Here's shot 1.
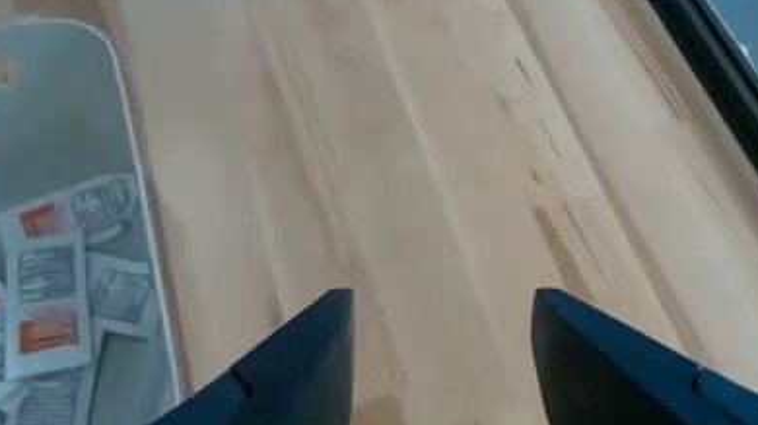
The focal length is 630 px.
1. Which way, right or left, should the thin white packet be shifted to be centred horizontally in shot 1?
right
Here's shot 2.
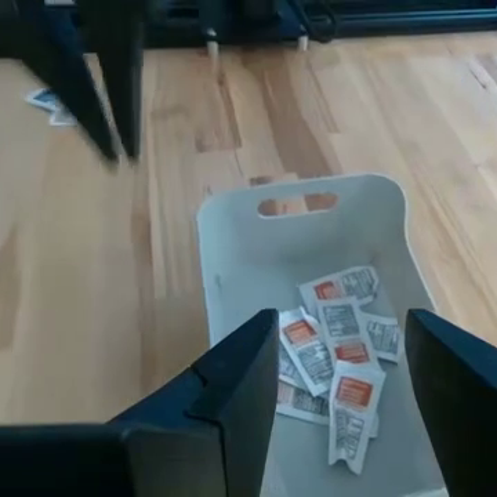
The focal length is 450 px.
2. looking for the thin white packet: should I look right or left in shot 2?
right
